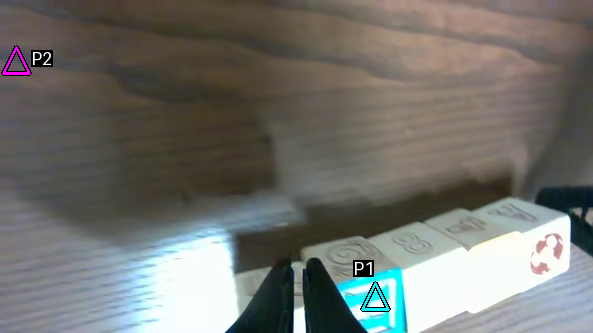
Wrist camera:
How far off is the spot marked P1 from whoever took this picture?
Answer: I'd estimate 10.8 cm.
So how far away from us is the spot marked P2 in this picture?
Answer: About 9.0 cm.
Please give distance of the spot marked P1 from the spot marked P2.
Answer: approx 13.9 cm
